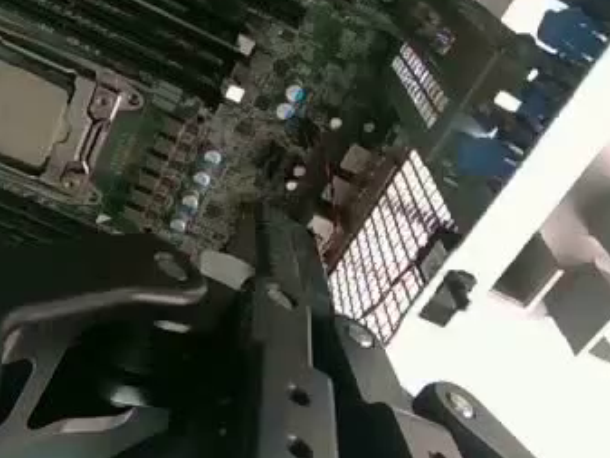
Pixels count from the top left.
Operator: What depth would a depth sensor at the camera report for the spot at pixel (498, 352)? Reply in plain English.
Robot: Seen from the camera, the spot at pixel (498, 352) lies at a depth of 0.443 m.
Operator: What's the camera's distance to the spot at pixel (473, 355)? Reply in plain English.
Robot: Along the camera's viewing axis, the spot at pixel (473, 355) is 0.443 m out.
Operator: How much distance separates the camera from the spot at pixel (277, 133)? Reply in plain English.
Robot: The spot at pixel (277, 133) sits 0.352 m from the camera.
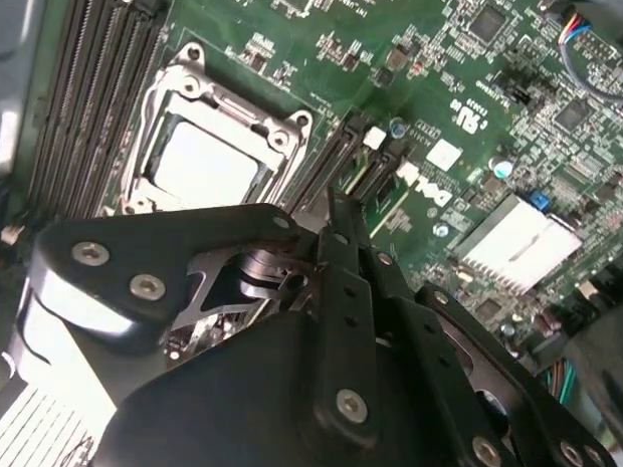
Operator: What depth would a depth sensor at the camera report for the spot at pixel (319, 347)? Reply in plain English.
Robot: Seen from the camera, the spot at pixel (319, 347) lies at a depth of 0.075 m.
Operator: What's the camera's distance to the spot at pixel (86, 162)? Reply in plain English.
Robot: Along the camera's viewing axis, the spot at pixel (86, 162) is 0.204 m out.
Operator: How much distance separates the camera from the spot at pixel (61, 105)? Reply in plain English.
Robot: The spot at pixel (61, 105) sits 0.190 m from the camera.
